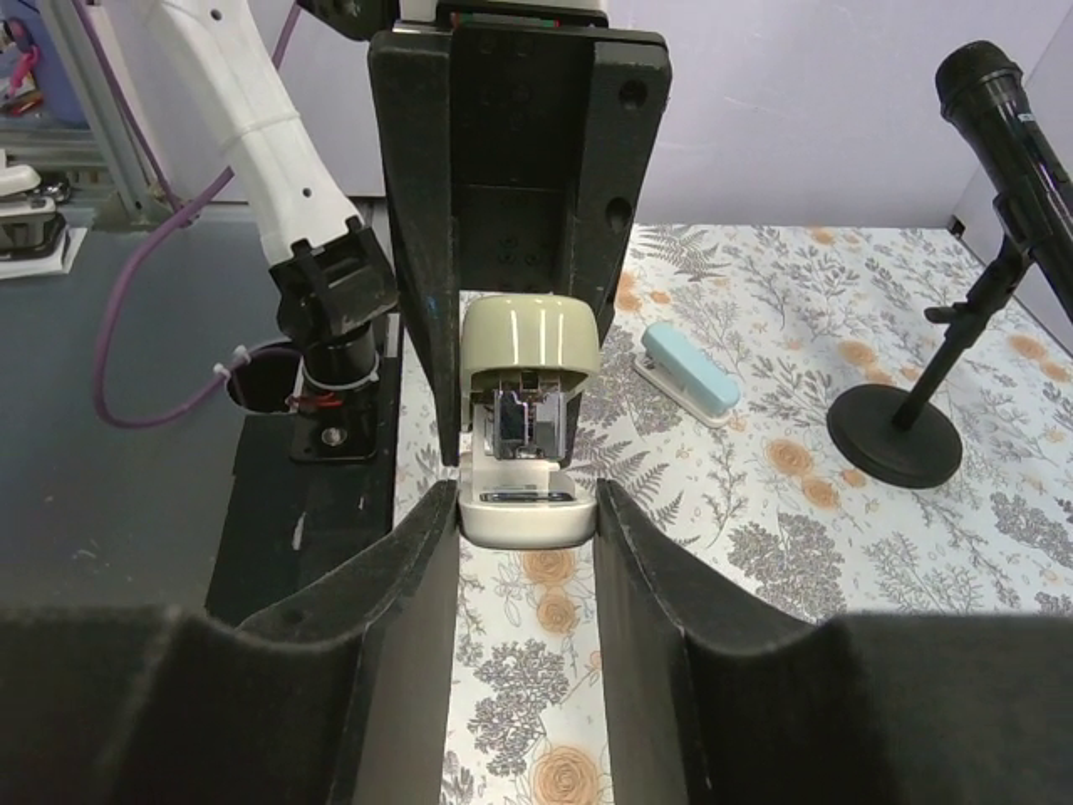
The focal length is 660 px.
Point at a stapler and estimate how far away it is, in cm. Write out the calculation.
Pixel: (530, 344)
Edges: (528, 549), (531, 296)
Apparent size = √((531 − 528)² + (549 − 296)²) = 253 px
Real size ≈ 4.9 cm
Distance from the camera = focal length × real size / apparent size = 660 × 4.9 / 253 = 12.8 cm
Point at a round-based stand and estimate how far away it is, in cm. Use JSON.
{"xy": [917, 457], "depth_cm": 55.8}
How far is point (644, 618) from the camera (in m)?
0.082
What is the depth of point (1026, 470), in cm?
57.8
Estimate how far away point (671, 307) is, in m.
0.702
